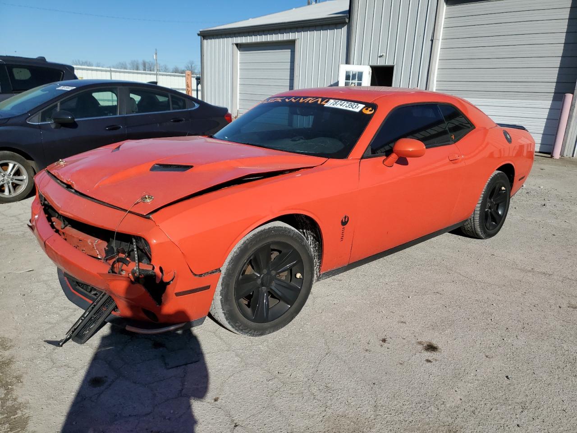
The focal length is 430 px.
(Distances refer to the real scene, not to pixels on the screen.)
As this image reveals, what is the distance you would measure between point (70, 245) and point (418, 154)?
236 centimetres

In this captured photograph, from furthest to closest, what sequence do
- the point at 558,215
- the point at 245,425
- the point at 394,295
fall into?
the point at 558,215, the point at 394,295, the point at 245,425

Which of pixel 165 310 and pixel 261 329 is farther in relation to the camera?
pixel 261 329

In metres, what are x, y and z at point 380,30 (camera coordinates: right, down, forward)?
(2.57, -5.22, 12.01)

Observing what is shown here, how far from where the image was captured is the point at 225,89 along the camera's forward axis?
1669 cm

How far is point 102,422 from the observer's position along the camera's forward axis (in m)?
2.04

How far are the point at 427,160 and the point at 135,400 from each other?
272cm

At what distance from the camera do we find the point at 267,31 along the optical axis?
47.9ft

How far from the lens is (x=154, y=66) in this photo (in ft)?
255

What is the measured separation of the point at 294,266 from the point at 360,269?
130 centimetres

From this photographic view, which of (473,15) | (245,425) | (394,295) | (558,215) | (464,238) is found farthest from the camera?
(473,15)

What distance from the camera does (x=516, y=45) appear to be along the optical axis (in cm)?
1002

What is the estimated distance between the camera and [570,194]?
22.6 feet

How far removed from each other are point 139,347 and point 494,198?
12.5 ft

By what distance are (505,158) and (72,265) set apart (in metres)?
4.09

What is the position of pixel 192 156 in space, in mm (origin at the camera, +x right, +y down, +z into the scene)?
(-657, -411, 2922)

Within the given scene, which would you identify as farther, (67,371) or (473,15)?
(473,15)

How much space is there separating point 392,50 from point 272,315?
35.7ft

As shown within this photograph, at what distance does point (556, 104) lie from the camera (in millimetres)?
9750

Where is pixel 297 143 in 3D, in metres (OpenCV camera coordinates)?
(0.07, -0.57, 3.34)

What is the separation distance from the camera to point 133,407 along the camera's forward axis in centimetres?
214

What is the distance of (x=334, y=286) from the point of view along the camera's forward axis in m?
3.56
